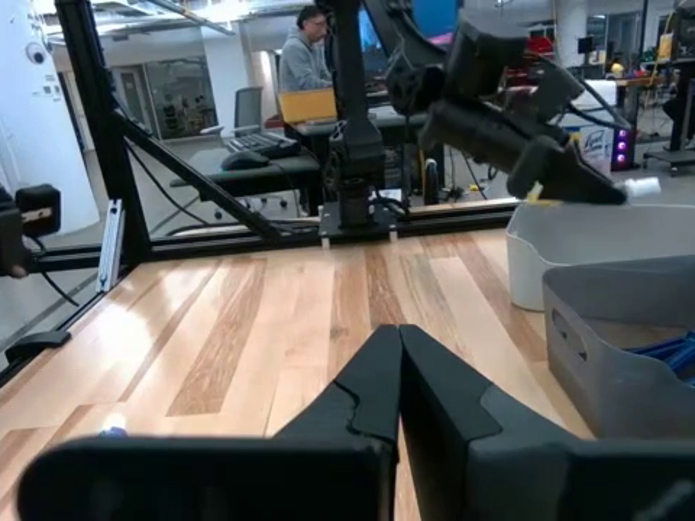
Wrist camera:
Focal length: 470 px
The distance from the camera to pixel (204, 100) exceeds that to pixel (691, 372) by 392 centimetres.
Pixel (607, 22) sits 394 centimetres from the camera.
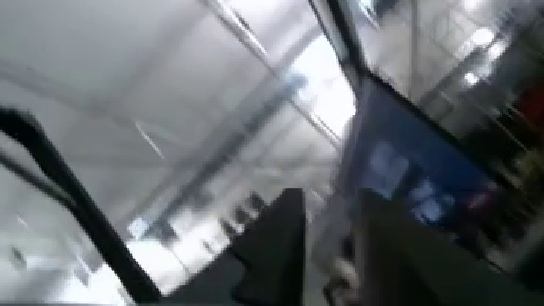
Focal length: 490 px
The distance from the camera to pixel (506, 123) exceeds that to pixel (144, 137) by 133 centimetres.
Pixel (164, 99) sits 337 centimetres from the camera.
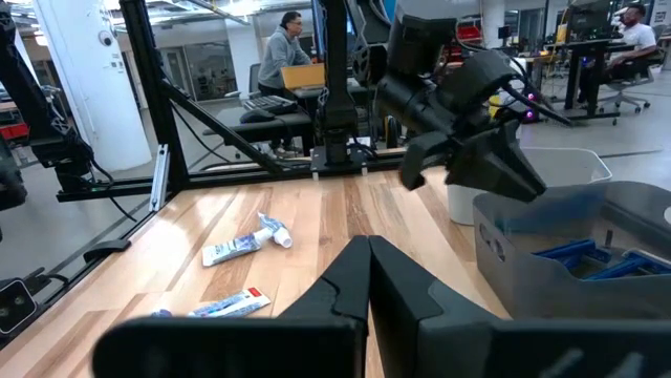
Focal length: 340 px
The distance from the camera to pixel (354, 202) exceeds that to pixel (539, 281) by 33 centimetres.
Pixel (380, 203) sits 60 centimetres from the camera.
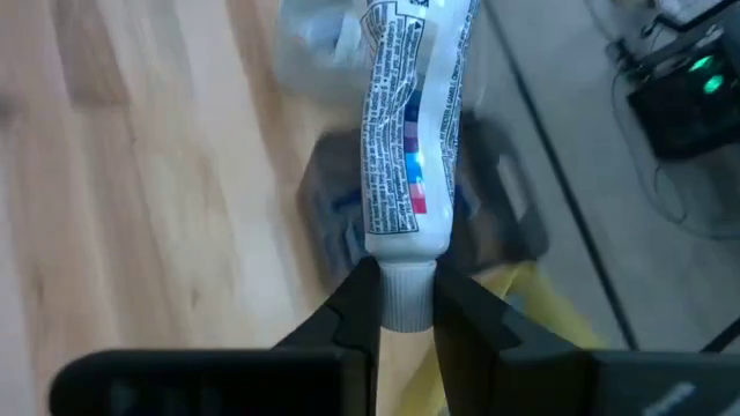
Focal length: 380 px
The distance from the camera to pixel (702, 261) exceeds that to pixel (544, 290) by 188 centimetres.
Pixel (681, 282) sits 207 centimetres from the camera.
